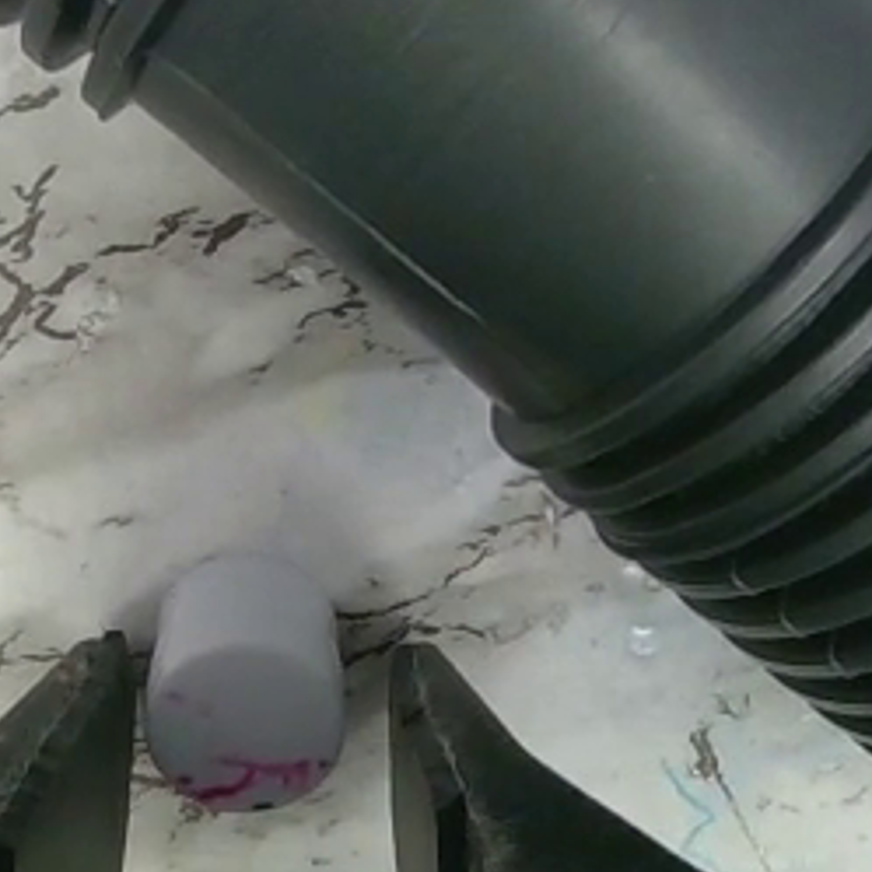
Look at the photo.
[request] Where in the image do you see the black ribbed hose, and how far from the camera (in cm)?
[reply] 688,103, 8.0cm
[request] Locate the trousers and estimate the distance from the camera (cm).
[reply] I don't see the trousers anywhere in the frame.
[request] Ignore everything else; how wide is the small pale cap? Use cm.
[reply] Around 1.9cm, I'd say.
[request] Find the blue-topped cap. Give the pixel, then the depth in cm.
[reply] I can't answer that: there isn't a blue-topped cap in the photo.
